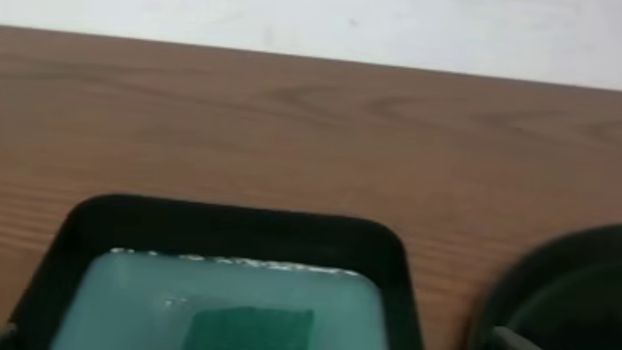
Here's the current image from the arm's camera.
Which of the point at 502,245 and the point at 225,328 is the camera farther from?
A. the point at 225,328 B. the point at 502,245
B

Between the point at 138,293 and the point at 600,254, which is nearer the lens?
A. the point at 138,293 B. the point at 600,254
A

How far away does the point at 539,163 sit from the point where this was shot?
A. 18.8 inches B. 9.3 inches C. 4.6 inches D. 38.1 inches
A

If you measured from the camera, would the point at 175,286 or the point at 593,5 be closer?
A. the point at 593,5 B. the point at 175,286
B

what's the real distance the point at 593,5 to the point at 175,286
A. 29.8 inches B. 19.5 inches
B

